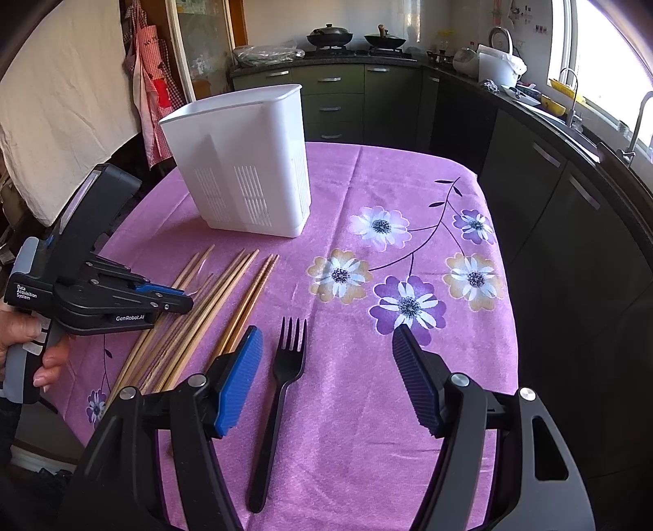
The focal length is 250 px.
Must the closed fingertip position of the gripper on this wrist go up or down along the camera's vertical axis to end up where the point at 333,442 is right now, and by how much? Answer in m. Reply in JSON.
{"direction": "down", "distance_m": 0.091}

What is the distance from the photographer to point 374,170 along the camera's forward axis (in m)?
0.362

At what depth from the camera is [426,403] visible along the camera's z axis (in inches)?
2.79

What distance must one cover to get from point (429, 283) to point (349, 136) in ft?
5.676

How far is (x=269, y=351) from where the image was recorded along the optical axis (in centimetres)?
20.4

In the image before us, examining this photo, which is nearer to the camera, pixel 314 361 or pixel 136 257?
pixel 314 361

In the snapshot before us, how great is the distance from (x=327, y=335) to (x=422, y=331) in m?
0.083

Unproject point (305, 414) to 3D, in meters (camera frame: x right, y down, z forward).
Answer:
(-0.014, 0.110, 0.169)

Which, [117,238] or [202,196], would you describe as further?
[117,238]

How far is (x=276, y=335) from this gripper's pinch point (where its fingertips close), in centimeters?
9.6

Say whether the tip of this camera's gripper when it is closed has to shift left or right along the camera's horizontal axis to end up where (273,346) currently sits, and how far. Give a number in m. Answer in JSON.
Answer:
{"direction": "left", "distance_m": 0.044}

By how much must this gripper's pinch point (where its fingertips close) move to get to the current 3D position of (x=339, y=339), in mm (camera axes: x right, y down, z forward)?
(12, 22, 77)

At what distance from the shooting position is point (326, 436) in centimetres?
15.8

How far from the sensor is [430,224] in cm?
28.4

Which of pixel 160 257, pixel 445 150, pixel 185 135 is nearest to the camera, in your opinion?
pixel 185 135

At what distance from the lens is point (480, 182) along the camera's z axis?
906mm

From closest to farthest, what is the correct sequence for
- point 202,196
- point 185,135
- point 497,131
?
point 185,135 → point 202,196 → point 497,131

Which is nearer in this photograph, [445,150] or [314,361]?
[314,361]

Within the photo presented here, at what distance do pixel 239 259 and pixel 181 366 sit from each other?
5.21 inches

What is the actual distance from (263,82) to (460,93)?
121.1cm

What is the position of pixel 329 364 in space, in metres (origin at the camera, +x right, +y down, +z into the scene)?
(0.004, 0.076, 0.193)

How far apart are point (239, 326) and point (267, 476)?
0.440ft

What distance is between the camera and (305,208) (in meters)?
0.278

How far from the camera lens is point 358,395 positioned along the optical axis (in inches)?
6.94

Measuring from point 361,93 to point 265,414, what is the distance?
178.2 centimetres

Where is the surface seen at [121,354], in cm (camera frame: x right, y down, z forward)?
(-22.4, 9.4, 19.9)

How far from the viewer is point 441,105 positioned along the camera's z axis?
3.554 ft
